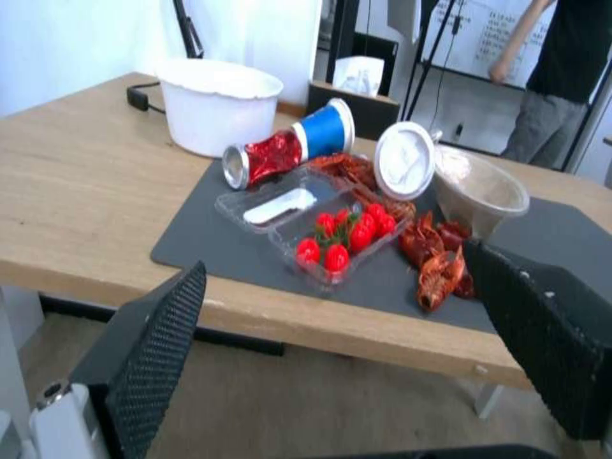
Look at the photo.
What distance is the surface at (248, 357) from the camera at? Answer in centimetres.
~115.6 cm

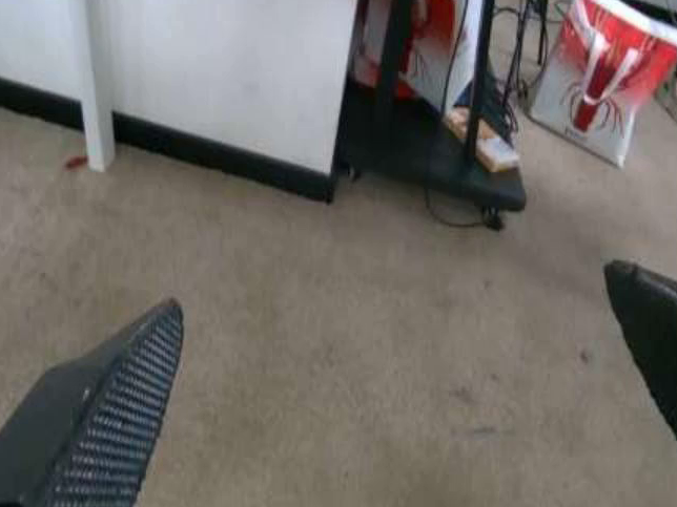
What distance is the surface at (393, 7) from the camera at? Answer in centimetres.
~95.5 cm

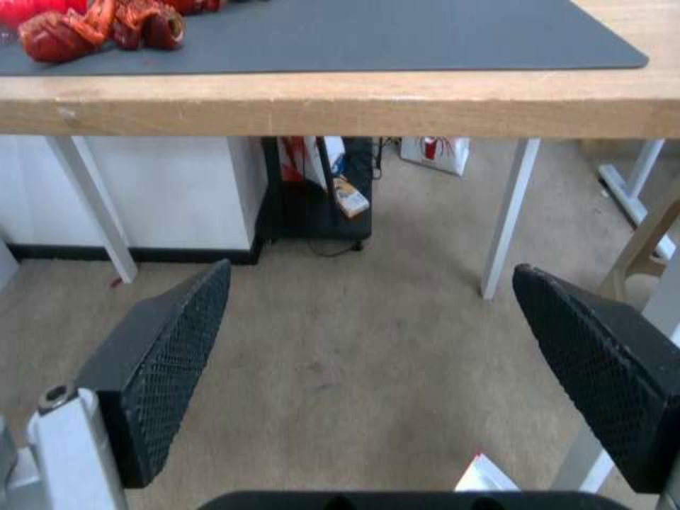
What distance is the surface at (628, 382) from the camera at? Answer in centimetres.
~7.4 cm

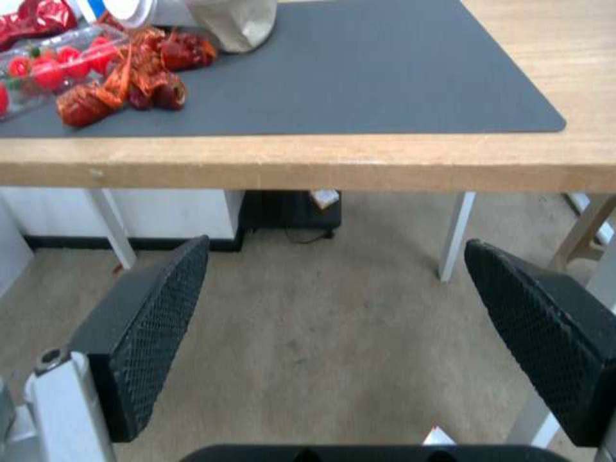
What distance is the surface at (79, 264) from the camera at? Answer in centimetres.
~123.5 cm

